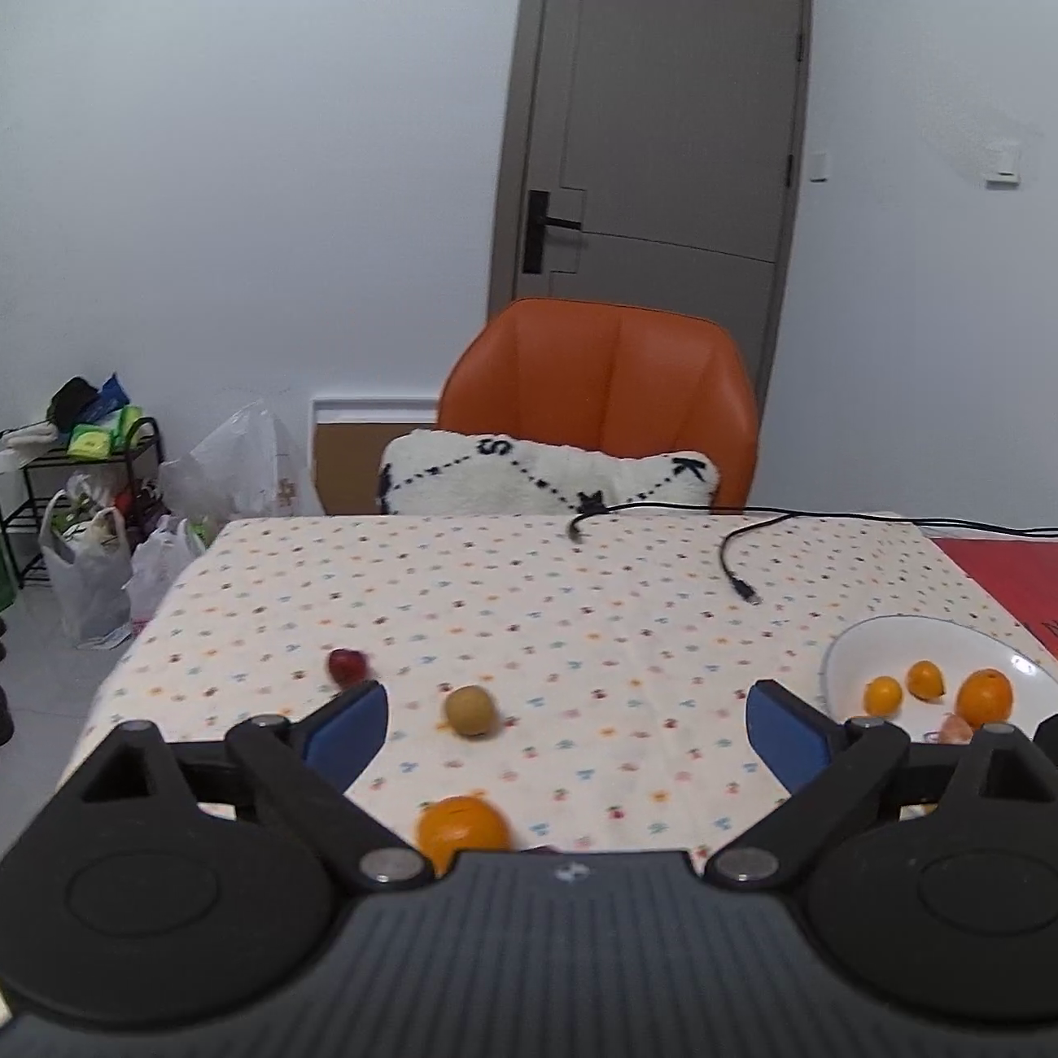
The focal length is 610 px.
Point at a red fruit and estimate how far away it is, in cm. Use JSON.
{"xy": [347, 666], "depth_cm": 31.2}
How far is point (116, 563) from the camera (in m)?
1.22
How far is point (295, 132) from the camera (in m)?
1.21
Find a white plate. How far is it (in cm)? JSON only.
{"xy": [886, 644], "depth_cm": 35.7}
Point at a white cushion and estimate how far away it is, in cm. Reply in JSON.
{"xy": [544, 481], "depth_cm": 81.8}
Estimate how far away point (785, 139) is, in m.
1.43
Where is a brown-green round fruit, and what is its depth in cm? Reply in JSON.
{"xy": [469, 710], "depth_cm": 29.3}
